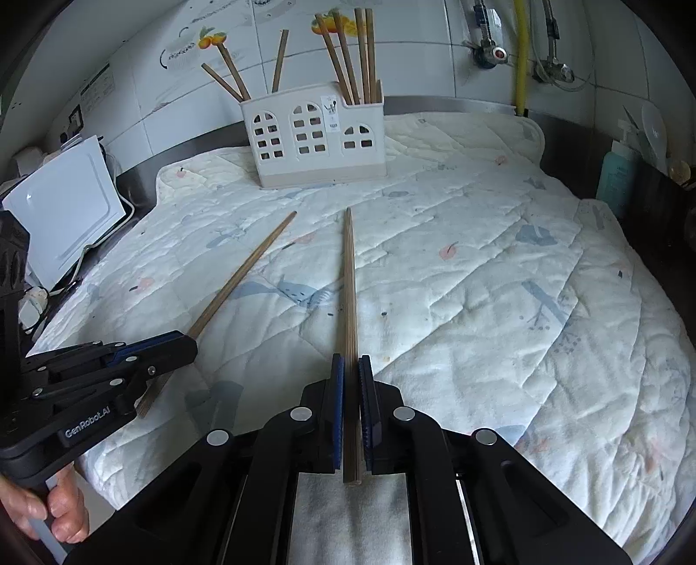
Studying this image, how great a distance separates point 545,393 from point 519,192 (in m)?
0.28

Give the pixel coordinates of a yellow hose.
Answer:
(520, 56)

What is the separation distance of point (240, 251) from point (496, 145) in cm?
43.3

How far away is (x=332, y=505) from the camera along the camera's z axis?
82 mm

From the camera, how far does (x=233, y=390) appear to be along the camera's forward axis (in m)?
0.13

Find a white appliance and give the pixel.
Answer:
(65, 208)

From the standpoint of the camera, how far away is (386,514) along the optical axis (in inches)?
3.04

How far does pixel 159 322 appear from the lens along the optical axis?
17.7 centimetres

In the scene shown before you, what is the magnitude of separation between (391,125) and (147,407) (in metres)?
0.47

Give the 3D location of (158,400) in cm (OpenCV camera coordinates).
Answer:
(-11.5, 6.4, 12.4)

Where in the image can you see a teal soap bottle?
[615,174]

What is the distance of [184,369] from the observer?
0.14m

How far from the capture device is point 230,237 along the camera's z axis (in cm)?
26.1

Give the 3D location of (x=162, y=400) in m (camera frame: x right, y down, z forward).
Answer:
(-0.112, 0.063, 0.125)

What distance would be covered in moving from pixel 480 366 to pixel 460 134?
40.1 cm

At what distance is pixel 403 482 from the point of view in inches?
3.42

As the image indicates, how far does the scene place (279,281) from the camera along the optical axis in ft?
0.63

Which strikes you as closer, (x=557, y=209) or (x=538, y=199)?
(x=557, y=209)

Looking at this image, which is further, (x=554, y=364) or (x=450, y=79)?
(x=450, y=79)

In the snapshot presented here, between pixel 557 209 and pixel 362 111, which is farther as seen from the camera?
pixel 362 111
